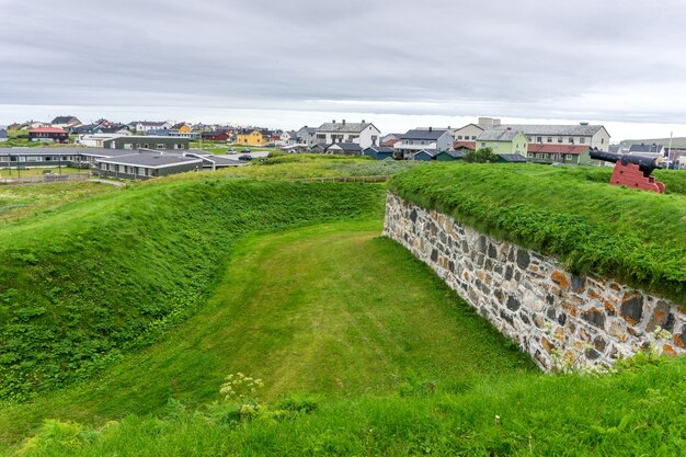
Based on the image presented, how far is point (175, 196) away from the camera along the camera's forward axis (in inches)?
968

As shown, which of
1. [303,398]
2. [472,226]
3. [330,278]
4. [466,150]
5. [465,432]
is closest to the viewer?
[465,432]

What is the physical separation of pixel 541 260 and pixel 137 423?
26.9ft

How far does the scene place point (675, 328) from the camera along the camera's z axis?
282 inches

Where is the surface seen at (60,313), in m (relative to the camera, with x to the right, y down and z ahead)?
(-7.23, 2.19, 11.92)

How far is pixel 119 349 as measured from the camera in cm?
1175

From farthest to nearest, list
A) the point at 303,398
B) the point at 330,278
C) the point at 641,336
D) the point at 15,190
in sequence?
the point at 15,190, the point at 330,278, the point at 641,336, the point at 303,398

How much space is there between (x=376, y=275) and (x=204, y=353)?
687 cm

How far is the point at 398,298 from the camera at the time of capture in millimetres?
14266

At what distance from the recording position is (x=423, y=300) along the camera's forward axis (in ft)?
45.6

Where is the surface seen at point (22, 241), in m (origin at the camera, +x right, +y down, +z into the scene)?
(-9.57, 0.39, 13.88)

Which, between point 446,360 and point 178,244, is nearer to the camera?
point 446,360

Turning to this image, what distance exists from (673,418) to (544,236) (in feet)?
18.3

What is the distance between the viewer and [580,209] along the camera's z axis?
10320 millimetres

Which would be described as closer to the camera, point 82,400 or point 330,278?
point 82,400

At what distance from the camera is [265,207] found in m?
28.9

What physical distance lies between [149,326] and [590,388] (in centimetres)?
1123

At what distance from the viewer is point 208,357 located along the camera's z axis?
11375 mm

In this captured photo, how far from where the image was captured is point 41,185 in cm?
5644

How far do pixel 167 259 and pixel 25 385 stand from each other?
25.6ft

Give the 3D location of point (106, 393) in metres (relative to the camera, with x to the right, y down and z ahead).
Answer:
(-5.01, 3.51, 9.87)

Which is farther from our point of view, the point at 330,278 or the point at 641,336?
the point at 330,278

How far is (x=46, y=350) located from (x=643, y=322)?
40.6 ft
